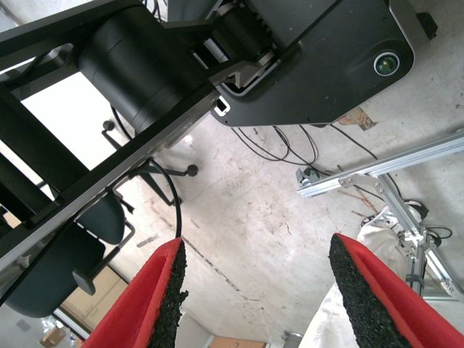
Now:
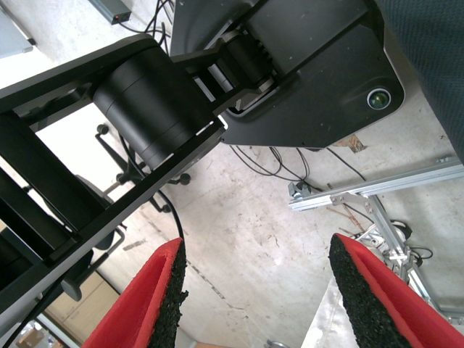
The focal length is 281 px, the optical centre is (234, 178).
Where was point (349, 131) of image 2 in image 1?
[357, 102]
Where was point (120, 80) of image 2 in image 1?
[103, 40]
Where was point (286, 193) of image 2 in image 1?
[295, 179]
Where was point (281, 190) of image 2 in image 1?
[290, 175]
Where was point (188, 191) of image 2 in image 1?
[197, 182]
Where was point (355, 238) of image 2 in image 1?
[368, 221]
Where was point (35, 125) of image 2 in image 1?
[17, 91]
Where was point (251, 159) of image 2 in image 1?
[258, 145]
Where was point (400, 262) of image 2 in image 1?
[416, 242]
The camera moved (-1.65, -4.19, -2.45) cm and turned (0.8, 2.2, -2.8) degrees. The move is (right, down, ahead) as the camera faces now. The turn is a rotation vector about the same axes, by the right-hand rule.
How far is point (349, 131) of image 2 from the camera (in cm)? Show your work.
Same point in image 1: (357, 102)
Lens distortion: small
Without the rotation = (357, 102) rotated by (-0.8, -2.2, 2.8) degrees = (347, 113)
Disparity in y = 113 - 131 = -18 px
Pixels from centre = 113 - 178 = -65 px
Depth = (focal length * move down - pixels from centre * move ahead) / disparity = (281 * (-4.19) - (-65) * (-2.45)) / (-18) = (-1177.39 - 159.25) / (-18) = -1336.64 / (-18) = 74.3 cm
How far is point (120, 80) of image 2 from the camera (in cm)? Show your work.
Same point in image 1: (103, 40)
Lens distortion: small
Without the rotation = (103, 40) rotated by (-0.8, -2.2, 2.8) degrees = (98, 36)
Disparity in y = 36 - 80 = -44 px
Pixels from centre = 36 - 178 = -142 px
Depth = (focal length * move down - pixels from centre * move ahead) / disparity = (281 * (-4.19) - (-142) * (-2.45)) / (-44) = (-1177.39 - 347.9) / (-44) = -1525.29 / (-44) = 34.7 cm
